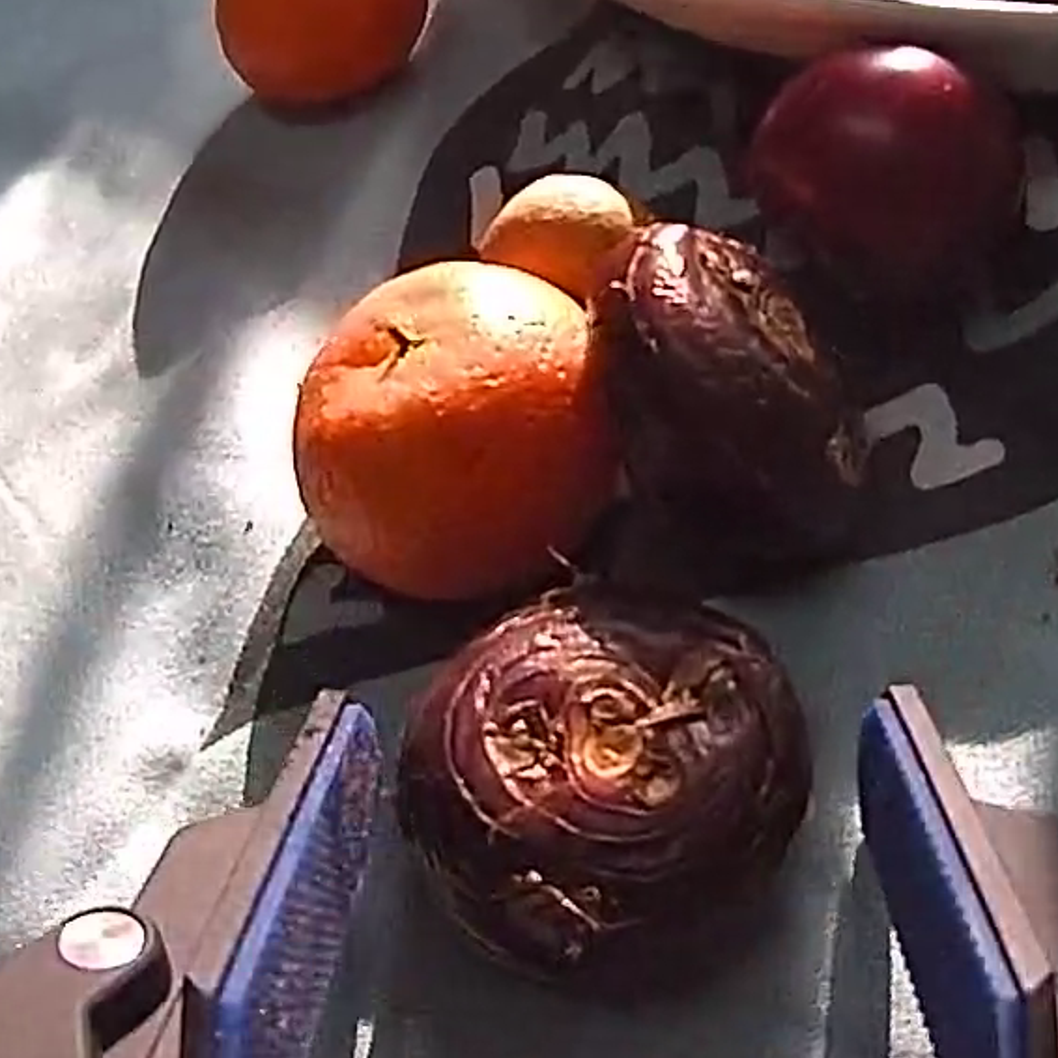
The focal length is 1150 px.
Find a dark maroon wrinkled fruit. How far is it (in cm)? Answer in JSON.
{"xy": [604, 763], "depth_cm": 11.1}
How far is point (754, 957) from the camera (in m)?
0.117
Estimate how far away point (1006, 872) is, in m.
0.087
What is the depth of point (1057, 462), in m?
0.150
